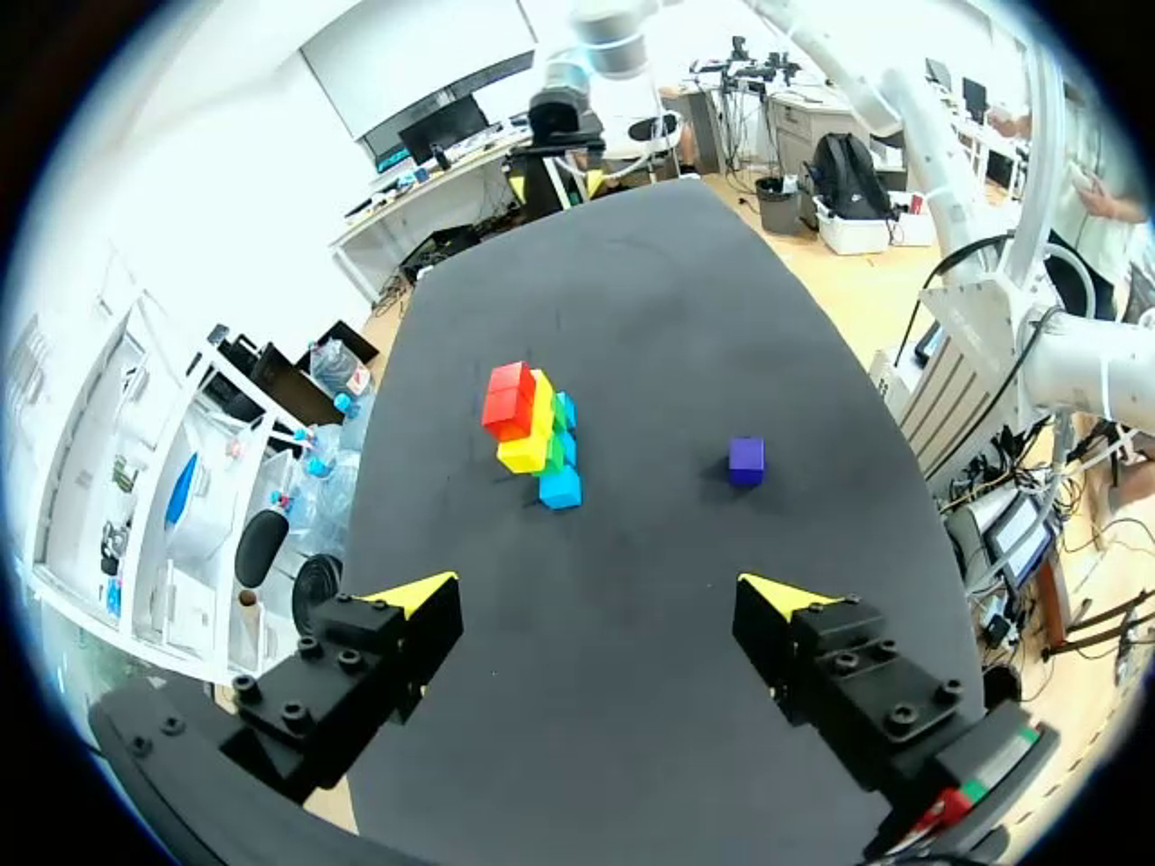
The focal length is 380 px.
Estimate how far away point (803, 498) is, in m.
0.298
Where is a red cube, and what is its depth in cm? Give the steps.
Position in the image: (508, 415)
Endpoints: (507, 388), (507, 441)
Span in pixels = 441 - 388 = 53 px
Actual span: about 4.3 cm
Distance = focal length * actual span / span in pixels = 380 * 4.3 / 53 = 30.8 cm
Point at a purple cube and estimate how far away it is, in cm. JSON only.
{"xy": [748, 451], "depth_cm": 30.8}
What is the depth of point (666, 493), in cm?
34.4
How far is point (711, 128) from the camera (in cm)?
191.8
